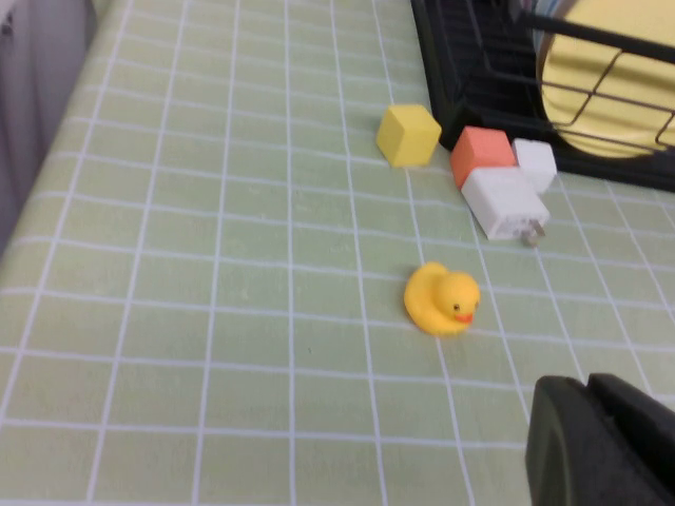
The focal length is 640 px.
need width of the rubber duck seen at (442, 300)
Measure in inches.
Approximately 1.9 inches
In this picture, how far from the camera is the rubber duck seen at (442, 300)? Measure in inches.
Approximately 15.2 inches
